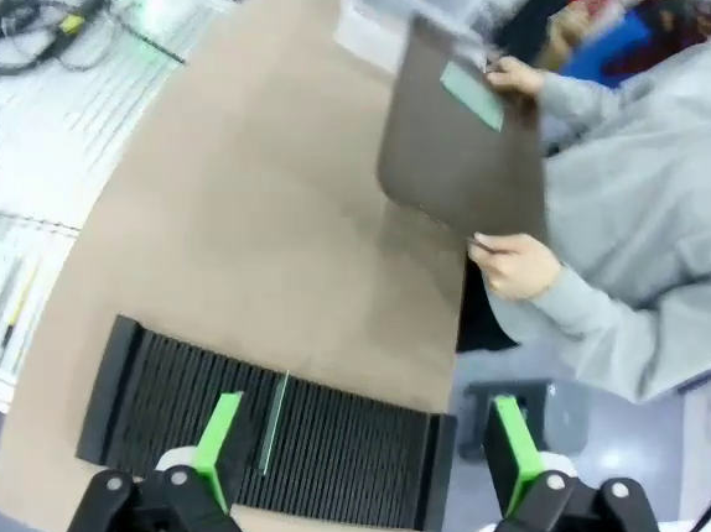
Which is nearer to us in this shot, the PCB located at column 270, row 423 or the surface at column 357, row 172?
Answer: The PCB located at column 270, row 423
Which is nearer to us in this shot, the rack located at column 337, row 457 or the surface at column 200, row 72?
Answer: The rack located at column 337, row 457
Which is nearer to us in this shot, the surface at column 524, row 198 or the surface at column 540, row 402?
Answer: The surface at column 524, row 198
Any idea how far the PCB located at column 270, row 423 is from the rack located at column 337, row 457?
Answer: 9.9 centimeters
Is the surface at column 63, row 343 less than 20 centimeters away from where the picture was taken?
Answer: No
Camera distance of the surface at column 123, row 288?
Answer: 51.8 centimeters
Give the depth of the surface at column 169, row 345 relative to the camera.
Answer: 50.0 centimeters
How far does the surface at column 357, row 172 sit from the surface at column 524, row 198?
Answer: 28.3 centimeters
